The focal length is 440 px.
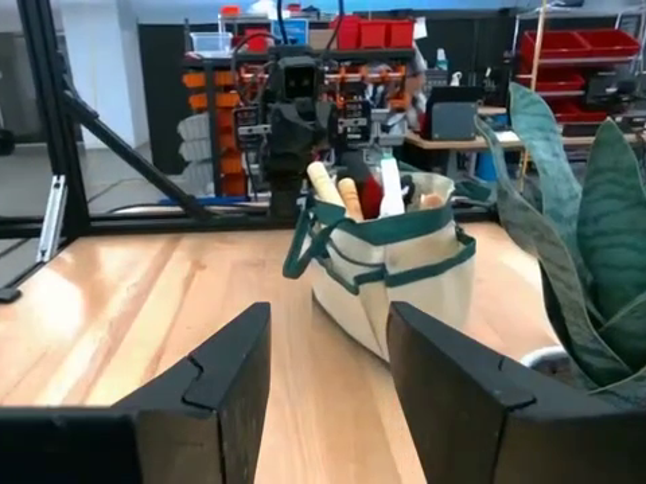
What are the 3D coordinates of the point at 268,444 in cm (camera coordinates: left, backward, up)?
(3.9, -30.8, -14.5)

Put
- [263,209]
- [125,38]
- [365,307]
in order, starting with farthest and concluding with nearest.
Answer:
[125,38] → [263,209] → [365,307]

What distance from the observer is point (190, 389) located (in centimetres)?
6.2

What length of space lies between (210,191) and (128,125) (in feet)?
7.702

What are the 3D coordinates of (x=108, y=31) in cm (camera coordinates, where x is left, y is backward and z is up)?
(218.0, -423.7, 213.7)

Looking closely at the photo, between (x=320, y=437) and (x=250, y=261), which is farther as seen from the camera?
(x=250, y=261)

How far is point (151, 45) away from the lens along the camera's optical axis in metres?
3.984

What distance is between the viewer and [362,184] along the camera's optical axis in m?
0.440

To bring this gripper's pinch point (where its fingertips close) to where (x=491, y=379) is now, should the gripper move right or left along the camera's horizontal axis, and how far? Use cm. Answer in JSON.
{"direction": "right", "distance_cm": 2.5}

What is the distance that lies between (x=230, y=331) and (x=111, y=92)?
5118mm

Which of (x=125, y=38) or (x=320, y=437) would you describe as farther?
(x=125, y=38)

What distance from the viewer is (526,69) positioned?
436.4 centimetres

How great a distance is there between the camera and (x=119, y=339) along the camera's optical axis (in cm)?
42.8

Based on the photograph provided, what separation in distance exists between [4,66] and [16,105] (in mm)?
404

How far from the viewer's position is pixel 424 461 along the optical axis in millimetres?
87

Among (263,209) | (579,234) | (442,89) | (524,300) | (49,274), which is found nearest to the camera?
(579,234)

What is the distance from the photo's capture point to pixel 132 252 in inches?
25.72

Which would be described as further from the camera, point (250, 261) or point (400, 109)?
point (400, 109)

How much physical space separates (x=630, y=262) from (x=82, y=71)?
207.03 inches

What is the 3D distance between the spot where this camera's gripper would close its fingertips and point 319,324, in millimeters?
357

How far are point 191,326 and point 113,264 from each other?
9.07 inches

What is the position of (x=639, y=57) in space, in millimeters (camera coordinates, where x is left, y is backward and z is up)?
(-2899, -4268, 1702)

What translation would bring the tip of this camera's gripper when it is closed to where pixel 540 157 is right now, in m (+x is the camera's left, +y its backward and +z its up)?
(-0.123, -0.151, 0.067)

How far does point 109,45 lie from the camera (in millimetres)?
4271

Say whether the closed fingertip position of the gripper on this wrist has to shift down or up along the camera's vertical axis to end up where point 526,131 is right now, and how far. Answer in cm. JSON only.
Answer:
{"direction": "up", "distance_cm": 8.6}

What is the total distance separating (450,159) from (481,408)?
2.510 metres

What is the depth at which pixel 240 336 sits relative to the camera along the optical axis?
0.083 m
